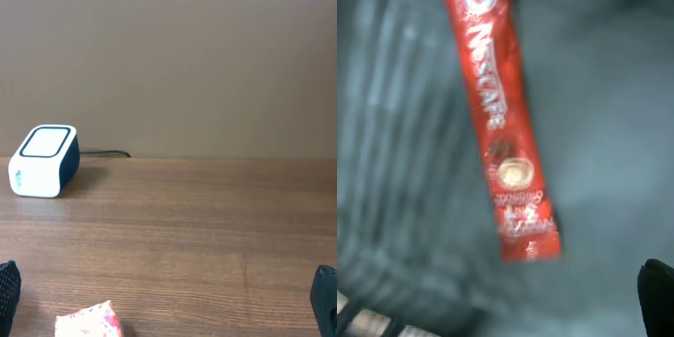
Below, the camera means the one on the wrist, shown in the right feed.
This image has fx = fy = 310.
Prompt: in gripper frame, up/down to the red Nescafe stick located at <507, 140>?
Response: up by 1.6 cm

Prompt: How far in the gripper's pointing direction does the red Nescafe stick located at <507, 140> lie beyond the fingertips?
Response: 7.6 cm

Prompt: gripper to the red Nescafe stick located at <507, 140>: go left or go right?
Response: right

